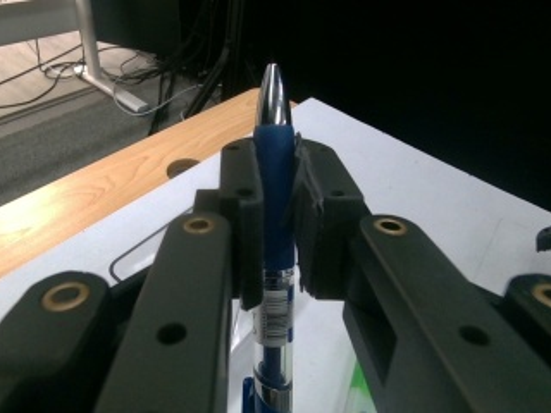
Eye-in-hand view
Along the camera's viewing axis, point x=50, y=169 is 52 in out.
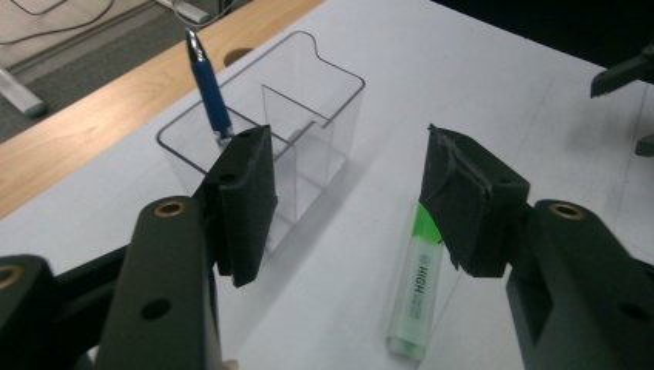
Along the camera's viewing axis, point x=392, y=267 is 10 in out.
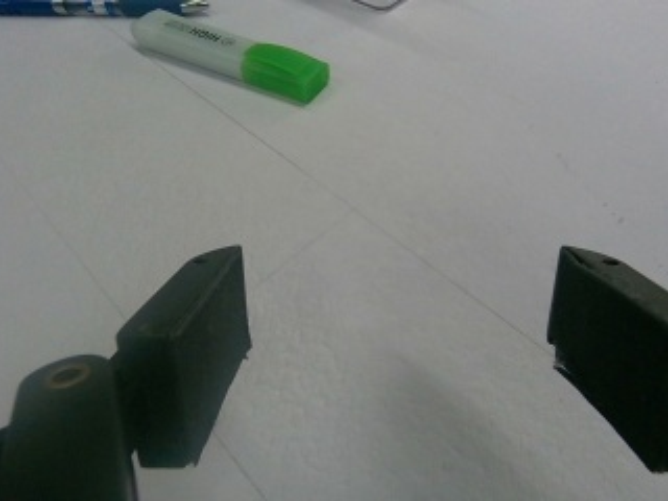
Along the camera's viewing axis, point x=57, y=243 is 7 in out.
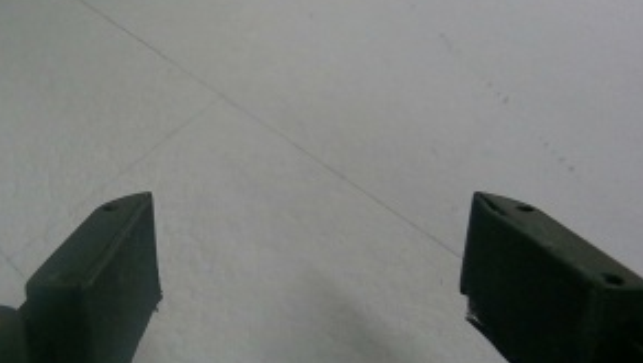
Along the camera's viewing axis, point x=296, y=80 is 7 in out.
